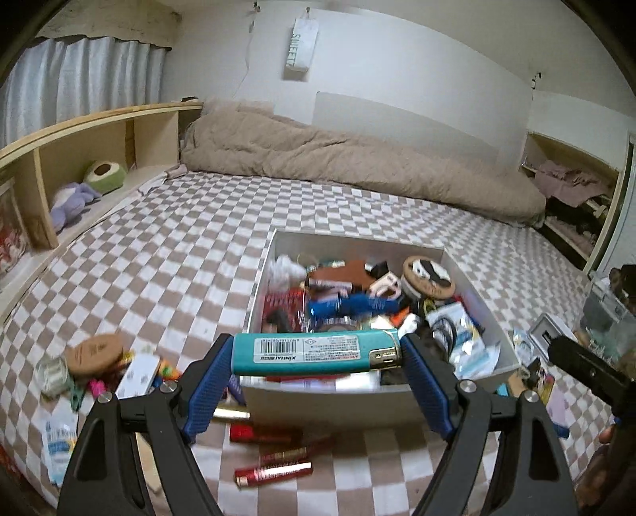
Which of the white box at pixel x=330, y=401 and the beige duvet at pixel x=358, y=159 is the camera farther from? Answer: The beige duvet
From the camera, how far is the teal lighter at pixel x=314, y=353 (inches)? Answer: 4.1 in
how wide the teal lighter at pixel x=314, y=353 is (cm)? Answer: 2.0 cm
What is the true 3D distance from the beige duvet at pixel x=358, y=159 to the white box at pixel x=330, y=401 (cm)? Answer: 97.2 cm
